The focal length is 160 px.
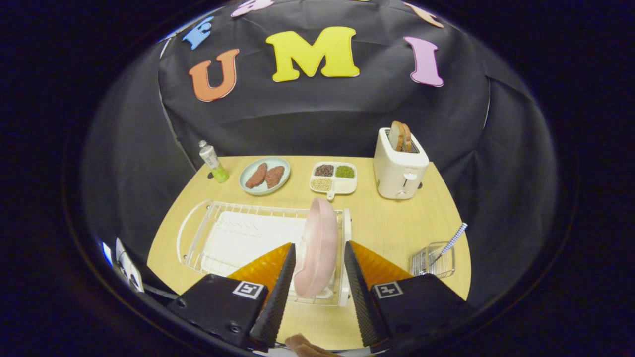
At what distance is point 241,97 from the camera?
1.790 feet

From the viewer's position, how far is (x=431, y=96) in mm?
467

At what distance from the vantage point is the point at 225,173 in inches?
22.88

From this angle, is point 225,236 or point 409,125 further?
point 409,125

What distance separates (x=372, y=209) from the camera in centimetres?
45.4

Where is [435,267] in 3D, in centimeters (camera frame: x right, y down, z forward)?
(26.5, 22.7, 24.4)

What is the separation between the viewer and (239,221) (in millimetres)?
420

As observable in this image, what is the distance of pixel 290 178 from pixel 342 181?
18.8 cm

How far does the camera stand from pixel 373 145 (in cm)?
69.9

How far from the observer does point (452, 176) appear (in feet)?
2.51

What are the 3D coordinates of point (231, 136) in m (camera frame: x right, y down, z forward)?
(-0.473, -0.276, 0.705)

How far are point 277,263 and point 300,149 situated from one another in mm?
700

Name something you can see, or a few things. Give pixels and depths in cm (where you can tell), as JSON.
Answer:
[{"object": "small wire basket", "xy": [432, 260]}, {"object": "white dish rack", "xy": [218, 233], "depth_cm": 38.3}, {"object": "pink plate", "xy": [316, 245]}, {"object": "counter", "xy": [392, 223], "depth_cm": 41.1}, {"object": "spoon", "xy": [454, 240]}]

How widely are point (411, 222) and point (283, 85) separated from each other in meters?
0.73

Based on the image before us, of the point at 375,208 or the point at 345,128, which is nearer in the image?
the point at 375,208

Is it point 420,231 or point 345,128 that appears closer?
point 420,231

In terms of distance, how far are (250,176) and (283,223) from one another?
284 millimetres

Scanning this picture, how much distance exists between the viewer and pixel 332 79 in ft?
1.62
